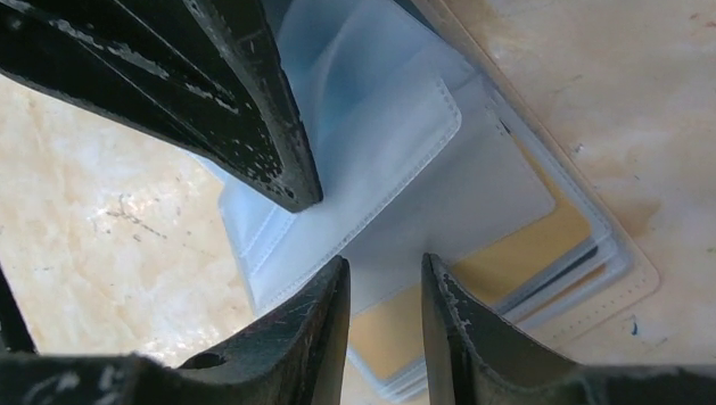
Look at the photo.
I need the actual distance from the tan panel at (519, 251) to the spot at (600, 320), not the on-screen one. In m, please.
0.035 meters
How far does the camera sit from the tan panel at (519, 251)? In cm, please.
14.5 centimeters
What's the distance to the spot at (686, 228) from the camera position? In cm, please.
13.4 centimeters
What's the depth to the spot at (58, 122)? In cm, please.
22.3 centimeters
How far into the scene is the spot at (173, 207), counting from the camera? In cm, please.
20.7 centimeters
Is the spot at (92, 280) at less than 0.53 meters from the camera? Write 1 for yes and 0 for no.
1
